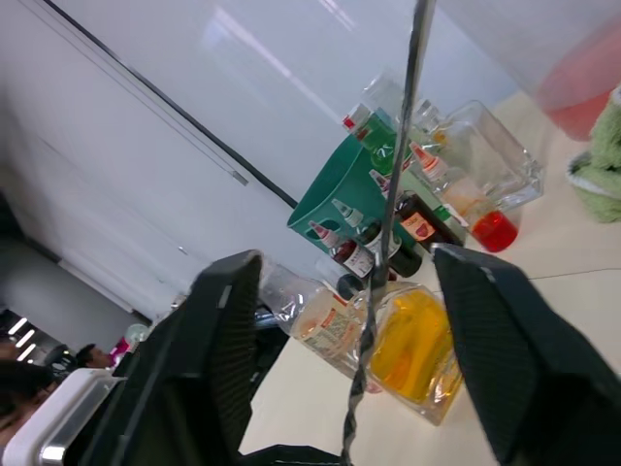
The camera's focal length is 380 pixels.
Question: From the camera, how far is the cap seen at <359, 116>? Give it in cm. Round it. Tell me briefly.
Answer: About 51 cm.

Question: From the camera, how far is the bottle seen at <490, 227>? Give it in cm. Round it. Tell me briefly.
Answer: About 40 cm.

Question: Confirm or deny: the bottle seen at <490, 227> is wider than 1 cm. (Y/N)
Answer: Y

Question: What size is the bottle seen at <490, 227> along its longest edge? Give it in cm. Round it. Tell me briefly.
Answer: 15 cm end to end.

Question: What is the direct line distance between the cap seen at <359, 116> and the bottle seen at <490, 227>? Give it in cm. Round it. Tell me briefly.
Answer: Just about 22 cm.

